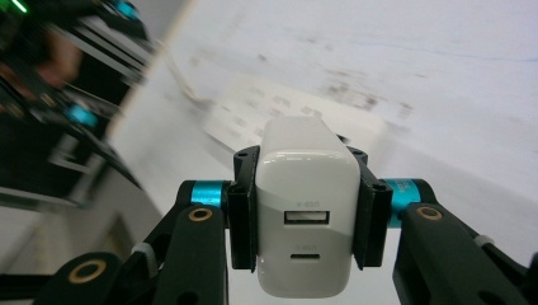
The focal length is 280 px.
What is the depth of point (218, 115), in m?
0.339
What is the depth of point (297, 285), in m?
0.088
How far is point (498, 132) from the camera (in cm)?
19.3
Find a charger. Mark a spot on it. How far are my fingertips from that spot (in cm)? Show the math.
Where the fingertips would meet: pixel (290, 168), depth ≈ 11.2 cm
Charger: pixel (307, 168), depth ≈ 7.6 cm
Ahead = object depth - fingertip depth = 7.6 - 11.2 = -3.6 cm
Right of the fingertips ≈ 0.2 cm
Down from the fingertips ≈ -0.2 cm
Straight-line distance = sqrt(ahead^2 + right^2 + down^2) = sqrt((-3.6)^2 + 0.2^2 + (-0.2)^2) = 3.6 cm
